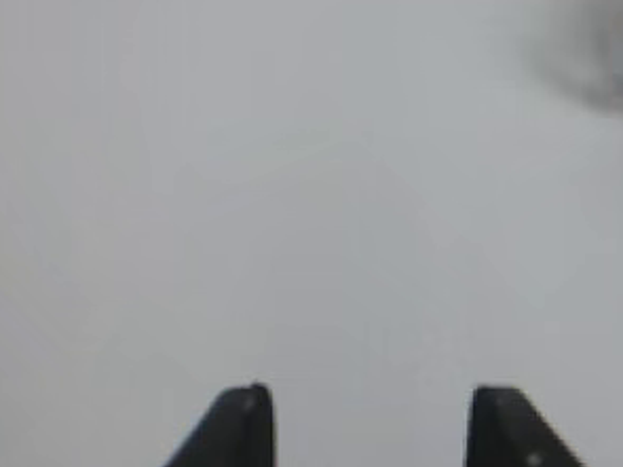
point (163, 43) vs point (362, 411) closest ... Point (362, 411).
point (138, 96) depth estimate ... 53 cm.
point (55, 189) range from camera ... 49 cm.
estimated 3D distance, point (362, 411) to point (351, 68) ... 20 cm.
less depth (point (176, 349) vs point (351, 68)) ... Point (176, 349).
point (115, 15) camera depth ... 58 cm.
